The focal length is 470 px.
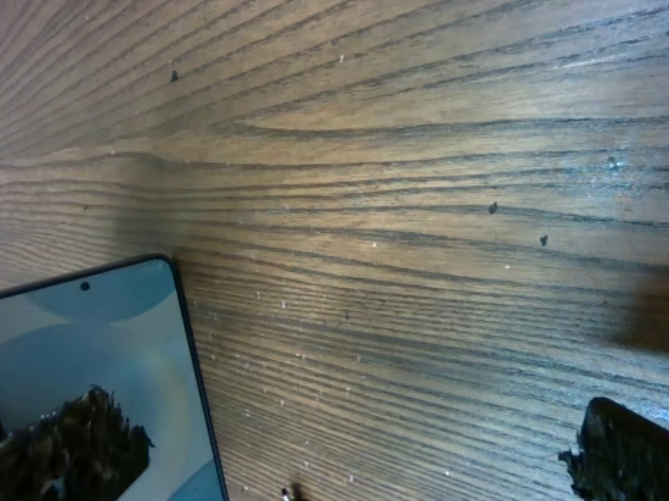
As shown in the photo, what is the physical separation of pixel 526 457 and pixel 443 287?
0.054 m

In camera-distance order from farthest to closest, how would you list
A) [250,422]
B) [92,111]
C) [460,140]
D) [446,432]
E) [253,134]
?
[92,111] > [250,422] > [253,134] > [446,432] > [460,140]

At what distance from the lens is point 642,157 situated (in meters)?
0.099

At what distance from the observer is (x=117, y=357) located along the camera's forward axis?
0.183 meters

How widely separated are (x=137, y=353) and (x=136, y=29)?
0.430 feet

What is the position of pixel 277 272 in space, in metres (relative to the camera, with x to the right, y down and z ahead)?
(-0.021, 0.008, 0.174)

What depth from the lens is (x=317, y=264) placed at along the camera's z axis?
6.34 inches

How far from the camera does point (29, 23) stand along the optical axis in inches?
9.54

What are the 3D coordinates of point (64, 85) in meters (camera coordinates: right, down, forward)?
(-0.133, -0.082, 0.235)

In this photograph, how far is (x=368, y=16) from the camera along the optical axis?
13.0cm

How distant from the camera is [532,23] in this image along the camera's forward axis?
0.348ft

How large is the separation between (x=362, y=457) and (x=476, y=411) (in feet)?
0.173

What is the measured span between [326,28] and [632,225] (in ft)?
0.327

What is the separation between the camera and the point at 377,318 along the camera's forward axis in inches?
5.94

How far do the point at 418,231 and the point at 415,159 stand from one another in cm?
2.1

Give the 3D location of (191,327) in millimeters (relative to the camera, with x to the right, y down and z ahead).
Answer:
(-64, 35, 214)

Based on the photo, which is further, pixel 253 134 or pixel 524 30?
pixel 253 134

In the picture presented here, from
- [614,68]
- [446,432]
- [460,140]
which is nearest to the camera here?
[614,68]

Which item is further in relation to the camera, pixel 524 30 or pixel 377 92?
pixel 377 92

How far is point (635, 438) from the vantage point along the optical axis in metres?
0.074

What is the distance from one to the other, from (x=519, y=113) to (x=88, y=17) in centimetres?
19.6

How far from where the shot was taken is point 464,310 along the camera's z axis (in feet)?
0.433

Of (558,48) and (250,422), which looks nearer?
(558,48)
